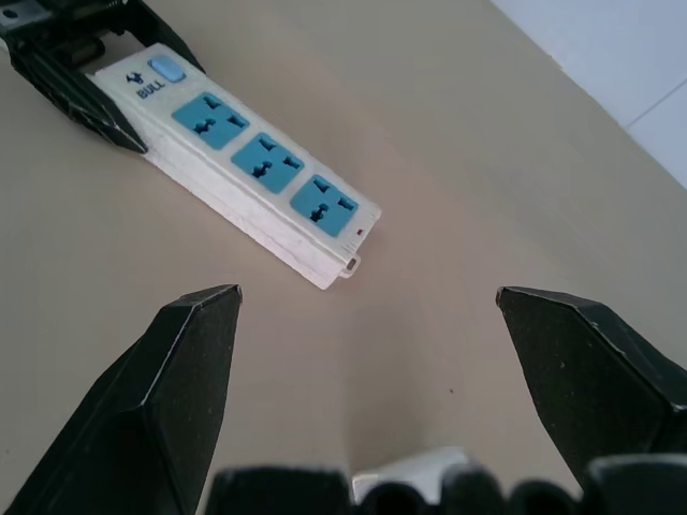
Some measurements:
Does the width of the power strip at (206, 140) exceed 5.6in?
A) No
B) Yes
A) No

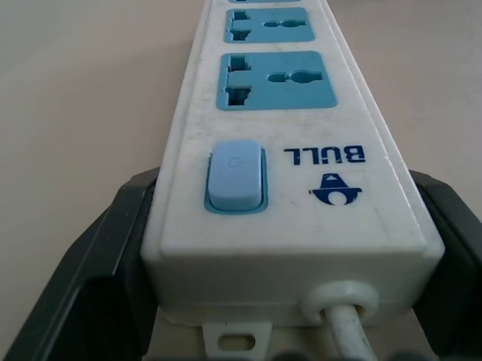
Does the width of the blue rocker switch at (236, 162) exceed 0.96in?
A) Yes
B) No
B) No

